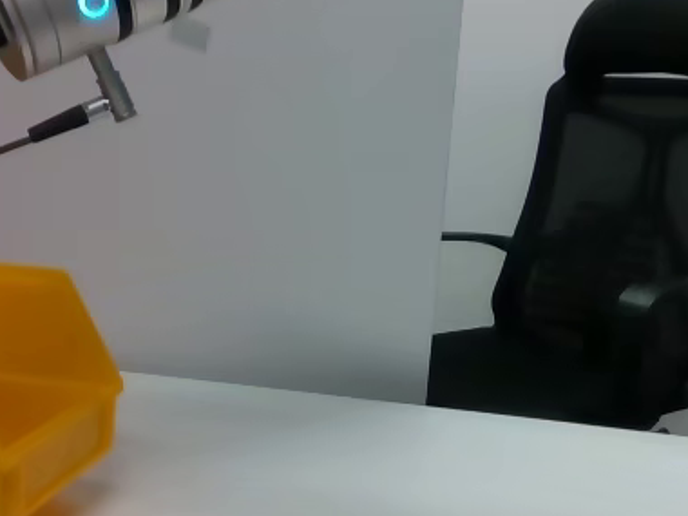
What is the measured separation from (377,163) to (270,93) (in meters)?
0.10

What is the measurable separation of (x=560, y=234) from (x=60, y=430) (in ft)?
6.28

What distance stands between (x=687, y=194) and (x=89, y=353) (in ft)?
6.00

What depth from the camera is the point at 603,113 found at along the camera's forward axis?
2.31m

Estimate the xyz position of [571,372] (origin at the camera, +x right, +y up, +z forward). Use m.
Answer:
(0.459, -0.231, 2.226)

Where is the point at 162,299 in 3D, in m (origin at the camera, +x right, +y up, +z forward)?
(-0.143, -0.033, 0.864)

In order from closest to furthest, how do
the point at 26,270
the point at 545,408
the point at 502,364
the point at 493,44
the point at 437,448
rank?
the point at 26,270
the point at 437,448
the point at 545,408
the point at 502,364
the point at 493,44

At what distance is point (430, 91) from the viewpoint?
830 millimetres

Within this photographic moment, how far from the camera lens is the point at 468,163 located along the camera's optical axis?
263.9 cm

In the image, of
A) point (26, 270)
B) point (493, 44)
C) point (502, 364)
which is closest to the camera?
point (26, 270)

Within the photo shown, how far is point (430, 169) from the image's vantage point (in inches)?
33.03

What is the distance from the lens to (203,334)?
2.842ft

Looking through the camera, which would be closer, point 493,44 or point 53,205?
point 53,205

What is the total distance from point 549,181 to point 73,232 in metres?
1.64

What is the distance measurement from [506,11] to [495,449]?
78.26 inches

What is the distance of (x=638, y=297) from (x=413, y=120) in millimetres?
1047

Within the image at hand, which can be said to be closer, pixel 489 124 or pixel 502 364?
pixel 502 364

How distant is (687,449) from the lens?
0.74m

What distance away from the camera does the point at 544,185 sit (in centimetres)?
237.0

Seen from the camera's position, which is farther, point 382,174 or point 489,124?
point 489,124

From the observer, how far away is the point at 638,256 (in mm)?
2243

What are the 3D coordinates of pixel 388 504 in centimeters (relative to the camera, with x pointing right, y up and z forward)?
(2.5, -13.7, 60.7)

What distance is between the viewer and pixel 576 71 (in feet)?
7.60
